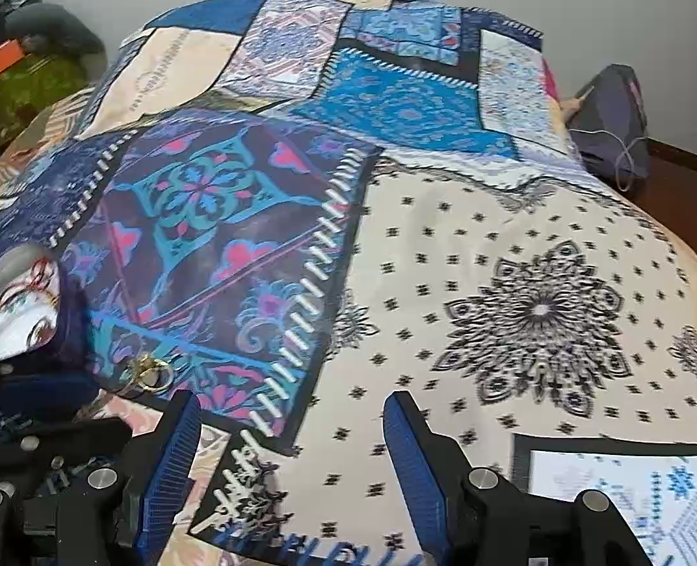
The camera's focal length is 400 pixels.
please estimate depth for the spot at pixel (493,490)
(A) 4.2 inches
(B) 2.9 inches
B
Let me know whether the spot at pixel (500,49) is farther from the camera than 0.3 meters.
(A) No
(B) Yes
B
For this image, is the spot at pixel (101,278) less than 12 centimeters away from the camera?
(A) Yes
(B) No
B
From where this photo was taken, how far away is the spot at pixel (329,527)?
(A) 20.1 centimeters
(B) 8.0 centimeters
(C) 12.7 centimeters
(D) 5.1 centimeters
C
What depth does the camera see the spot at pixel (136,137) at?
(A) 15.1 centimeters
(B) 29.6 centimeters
B
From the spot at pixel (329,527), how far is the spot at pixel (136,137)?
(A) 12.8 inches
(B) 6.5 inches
A
